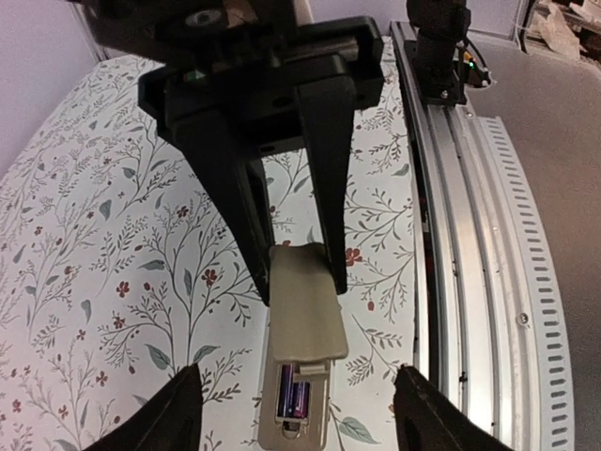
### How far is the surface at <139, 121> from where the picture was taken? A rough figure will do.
It's 45 cm away.

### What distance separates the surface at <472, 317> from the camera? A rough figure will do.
24 cm from the camera.

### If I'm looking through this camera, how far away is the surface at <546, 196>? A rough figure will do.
30 cm, roughly.

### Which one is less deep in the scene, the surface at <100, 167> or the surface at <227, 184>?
Should be the surface at <227, 184>.

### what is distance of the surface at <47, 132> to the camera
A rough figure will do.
49 cm from the camera.

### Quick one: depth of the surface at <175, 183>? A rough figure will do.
36 cm, roughly.

